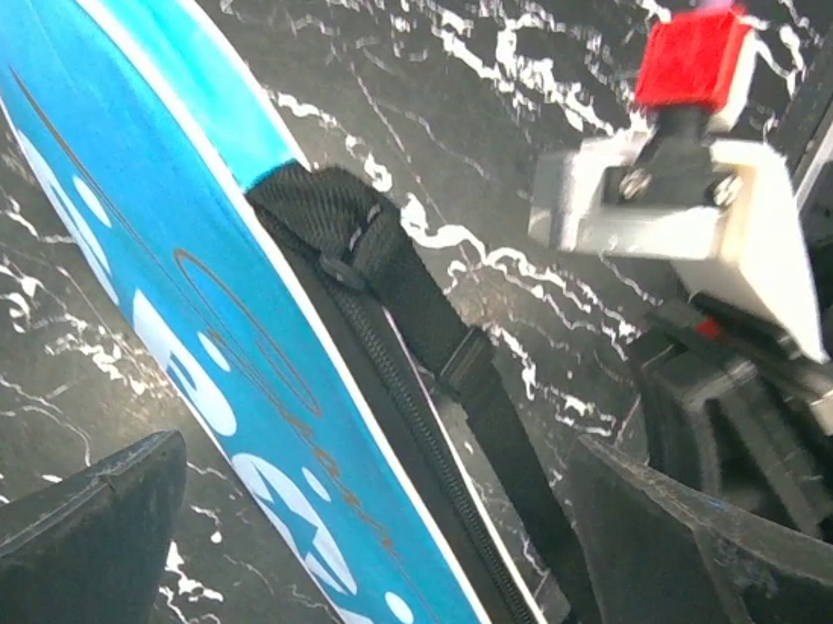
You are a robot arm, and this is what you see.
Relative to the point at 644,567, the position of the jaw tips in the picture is higher.
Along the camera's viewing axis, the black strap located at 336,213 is 160mm out.
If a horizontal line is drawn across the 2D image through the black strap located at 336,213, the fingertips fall below it.
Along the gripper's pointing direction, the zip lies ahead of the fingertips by 30mm.
